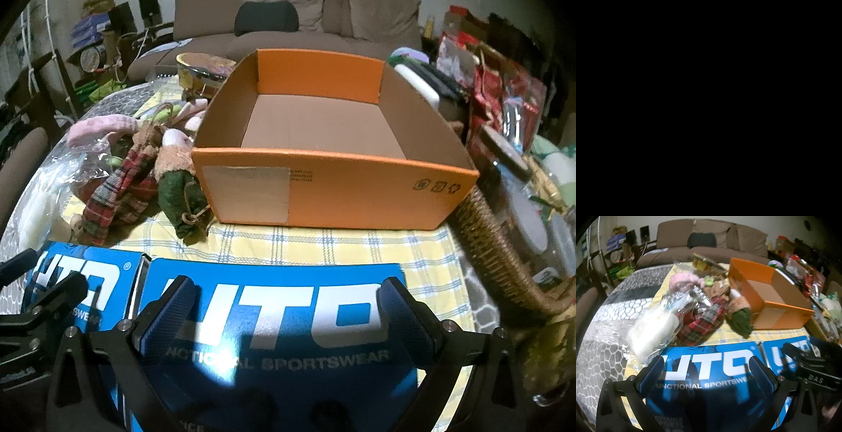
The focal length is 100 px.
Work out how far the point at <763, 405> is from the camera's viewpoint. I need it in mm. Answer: 90 mm.
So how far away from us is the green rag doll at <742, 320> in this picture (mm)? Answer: 198 mm.
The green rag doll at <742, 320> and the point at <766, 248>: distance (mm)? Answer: 1782 mm.
